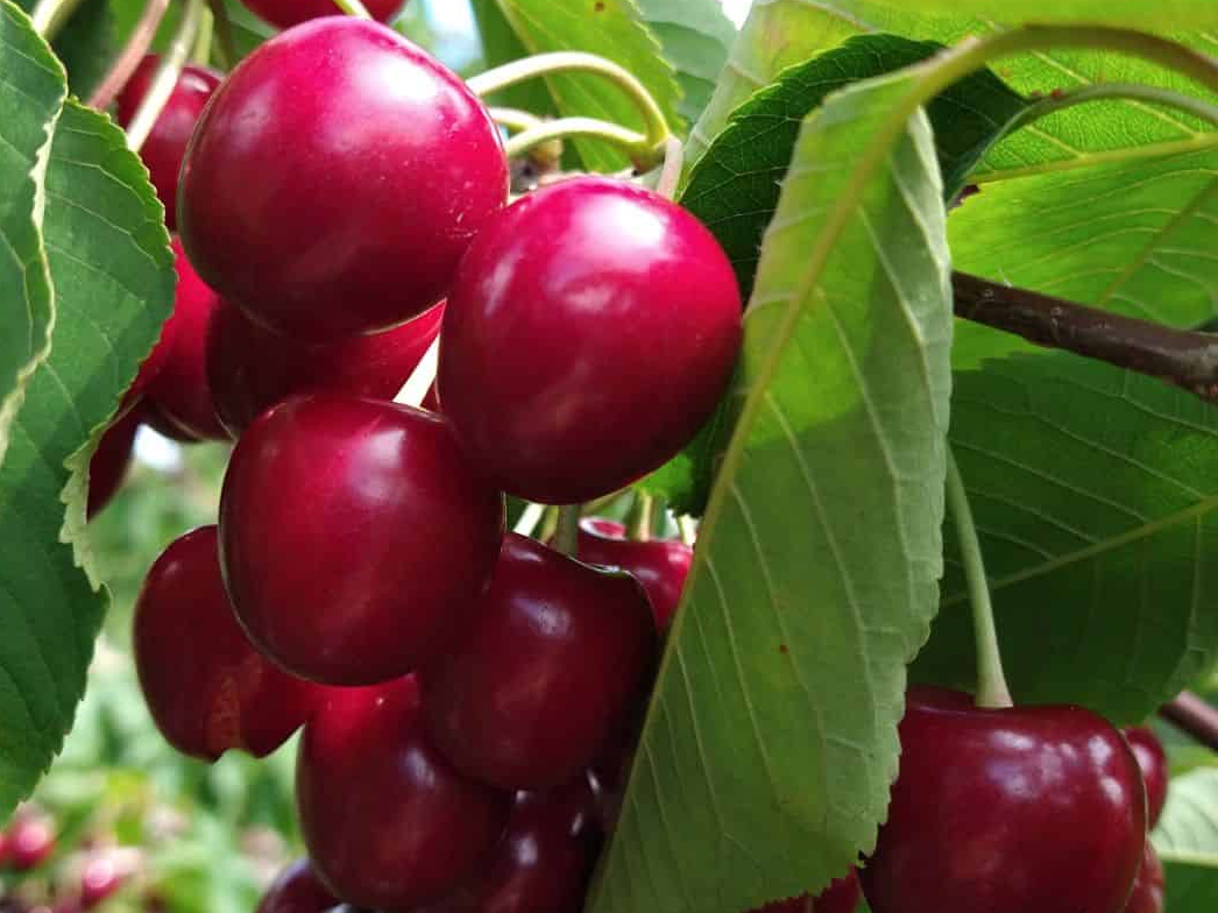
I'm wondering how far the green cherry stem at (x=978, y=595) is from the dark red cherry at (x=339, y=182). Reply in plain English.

That's roughly 66mm.

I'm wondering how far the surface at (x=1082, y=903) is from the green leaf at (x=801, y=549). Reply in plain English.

That's roughly 38mm.

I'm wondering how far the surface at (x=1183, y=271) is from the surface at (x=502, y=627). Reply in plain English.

That's roughly 86mm.

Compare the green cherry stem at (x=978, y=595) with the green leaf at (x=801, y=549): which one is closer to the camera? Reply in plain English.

The green leaf is nearer the lens.

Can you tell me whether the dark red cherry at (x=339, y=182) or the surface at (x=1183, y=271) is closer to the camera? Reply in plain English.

The nearer one is the dark red cherry at (x=339, y=182).

